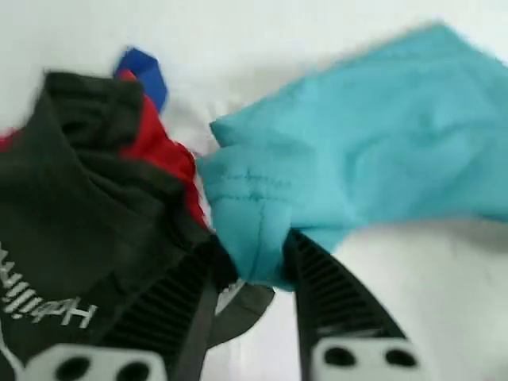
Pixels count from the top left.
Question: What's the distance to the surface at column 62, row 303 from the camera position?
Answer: As far as I can tell, the surface at column 62, row 303 is 222 millimeters from the camera.

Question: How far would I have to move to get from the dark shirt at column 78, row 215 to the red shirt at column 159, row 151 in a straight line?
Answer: The actual distance between the dark shirt at column 78, row 215 and the red shirt at column 159, row 151 is close to 61 millimeters.

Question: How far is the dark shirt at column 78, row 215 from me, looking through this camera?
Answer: The dark shirt at column 78, row 215 has a depth from the camera of 198 millimeters.

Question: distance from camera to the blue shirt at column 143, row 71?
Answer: The scene depth at the blue shirt at column 143, row 71 is 255 millimeters.

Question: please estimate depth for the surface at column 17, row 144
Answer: The scene depth at the surface at column 17, row 144 is 207 millimeters.

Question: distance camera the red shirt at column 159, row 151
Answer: Along the camera's viewing axis, the red shirt at column 159, row 151 is 230 millimeters out.

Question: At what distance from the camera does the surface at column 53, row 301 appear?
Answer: From the viewpoint of this photo, the surface at column 53, row 301 is 213 millimeters away.

